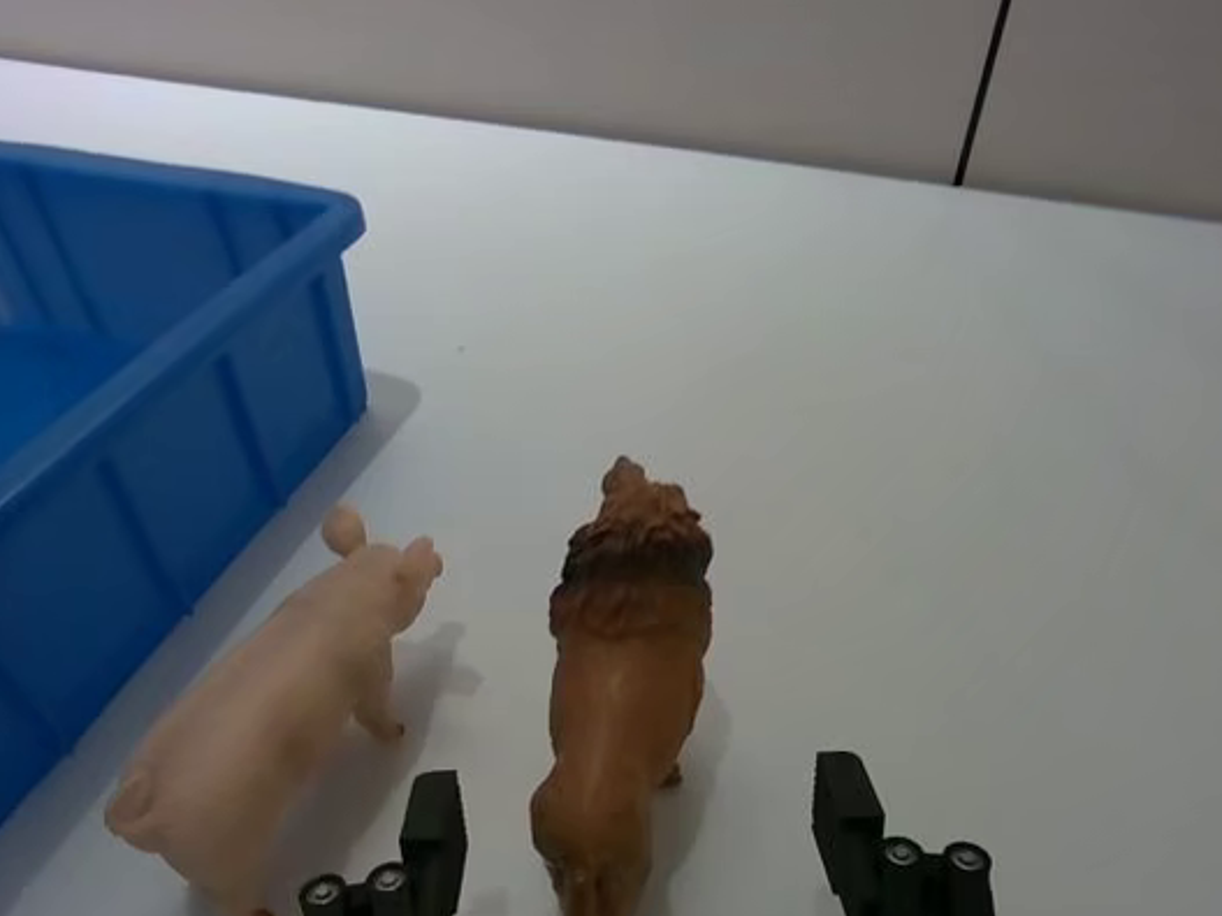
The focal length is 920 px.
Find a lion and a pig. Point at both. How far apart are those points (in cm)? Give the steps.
Lion: pixel (622, 699), depth: about 17.1 cm
Pig: pixel (281, 708), depth: about 17.7 cm
Offset across the image: about 6.6 cm
Depth offset = 17.7 - 17.1 = 0.6 cm
Distance = sqrt(offset across the image^2 + depth offset^2) = sqrt(6.6^2 + 0.6^2) = 6.6 cm
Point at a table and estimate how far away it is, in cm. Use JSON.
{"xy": [1081, 418], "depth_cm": 32.3}
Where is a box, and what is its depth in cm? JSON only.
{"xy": [156, 476], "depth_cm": 22.6}
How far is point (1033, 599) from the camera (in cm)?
26.2
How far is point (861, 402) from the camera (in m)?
0.329
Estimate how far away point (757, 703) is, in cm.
23.6
